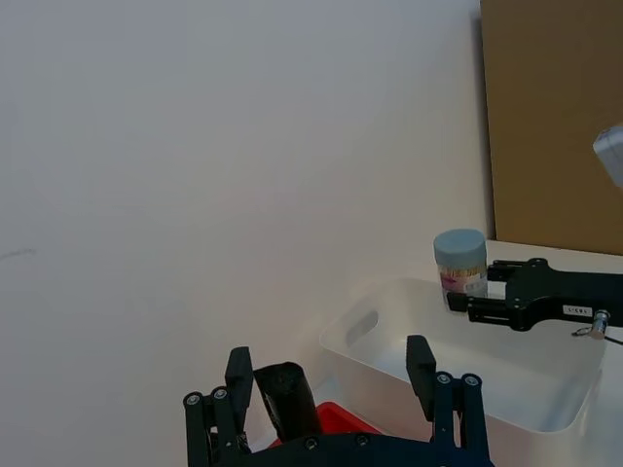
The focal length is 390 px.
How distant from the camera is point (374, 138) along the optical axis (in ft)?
2.043

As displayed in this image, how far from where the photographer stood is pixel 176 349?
0.435m

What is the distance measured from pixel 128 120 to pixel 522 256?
0.796 m

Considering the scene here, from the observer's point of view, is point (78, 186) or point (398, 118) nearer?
point (78, 186)

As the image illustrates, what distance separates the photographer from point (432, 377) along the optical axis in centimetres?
15.9

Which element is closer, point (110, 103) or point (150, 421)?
point (110, 103)

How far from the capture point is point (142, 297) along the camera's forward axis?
0.406 m

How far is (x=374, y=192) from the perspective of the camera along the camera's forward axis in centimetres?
63.4

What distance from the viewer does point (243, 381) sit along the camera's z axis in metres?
0.165

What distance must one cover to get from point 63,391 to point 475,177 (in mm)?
825

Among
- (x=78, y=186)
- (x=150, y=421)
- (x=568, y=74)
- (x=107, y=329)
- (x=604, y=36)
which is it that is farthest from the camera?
(x=568, y=74)

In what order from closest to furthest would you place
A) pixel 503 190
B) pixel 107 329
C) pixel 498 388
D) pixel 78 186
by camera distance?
pixel 78 186 < pixel 107 329 < pixel 498 388 < pixel 503 190

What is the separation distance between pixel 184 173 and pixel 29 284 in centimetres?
17.8

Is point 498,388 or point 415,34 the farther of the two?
point 415,34

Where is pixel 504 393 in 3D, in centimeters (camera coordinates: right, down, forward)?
(25.6, 22.1, 50.8)

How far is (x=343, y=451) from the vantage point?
0.402 ft

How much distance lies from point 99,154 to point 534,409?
583 mm

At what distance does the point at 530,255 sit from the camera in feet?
2.706

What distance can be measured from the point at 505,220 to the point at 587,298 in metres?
0.608

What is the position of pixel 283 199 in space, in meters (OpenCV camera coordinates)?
(-0.039, -0.038, 0.515)

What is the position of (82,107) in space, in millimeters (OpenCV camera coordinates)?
(-216, -113, 356)

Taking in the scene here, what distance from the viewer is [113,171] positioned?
1.237 ft

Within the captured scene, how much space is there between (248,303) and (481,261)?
28.2 centimetres
